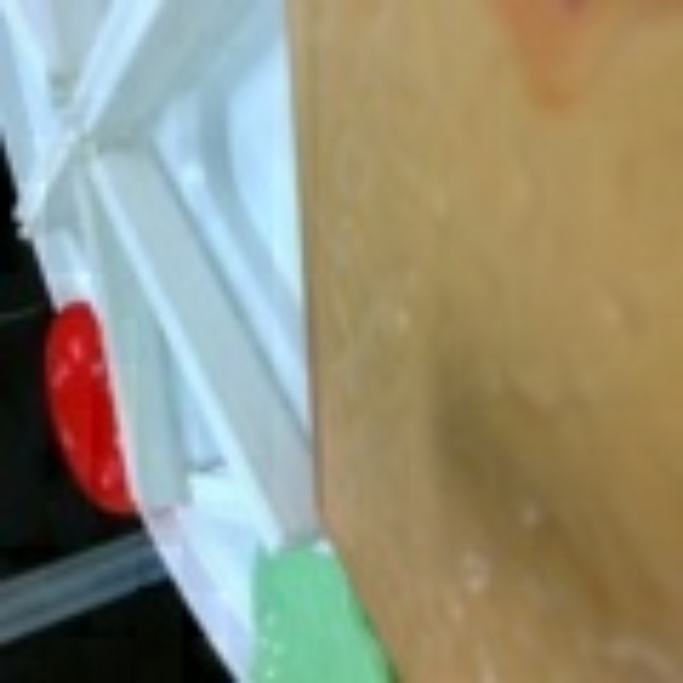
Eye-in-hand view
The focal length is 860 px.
Guess how far the point at 76,219 is from the lens. Tell me briefly.
Answer: The point at 76,219 sits 230 millimeters from the camera.
Which one is more in the foreground, the point at 372,657 or the point at 480,600? Use a full sentence.
Answer: Between the point at 372,657 and the point at 480,600, the one closer to the camera is the point at 480,600.
What's the depth to the point at 179,184? Use a full sentence.
Answer: Relative to the camera, the point at 179,184 sits at a depth of 154 millimeters.
Okay, the point at 338,441 versus the point at 236,634: which one's closer to the camera? Use a full sentence.
Answer: Comparing the point at 338,441 with the point at 236,634, the nearer to the camera is the point at 338,441.
I'd like the distance from the camera to the point at 298,184. Use a full sentence.
Answer: From the lens, the point at 298,184 is about 102 millimeters away.
